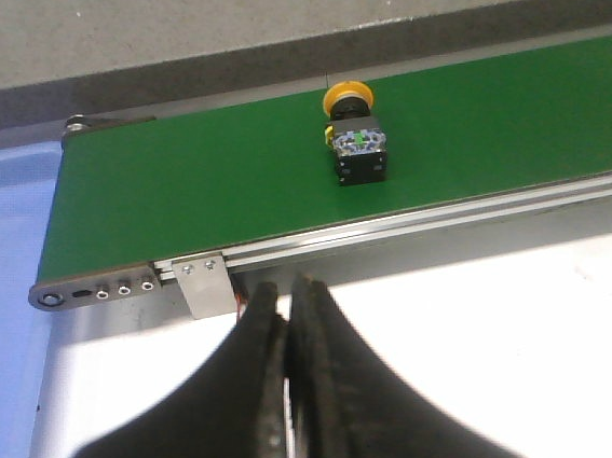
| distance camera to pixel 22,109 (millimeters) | 462 |
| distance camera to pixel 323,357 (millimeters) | 85 |
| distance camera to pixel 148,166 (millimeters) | 401 |
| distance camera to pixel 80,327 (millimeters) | 394 |
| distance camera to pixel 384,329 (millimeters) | 375 |
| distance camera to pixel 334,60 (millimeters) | 478 |
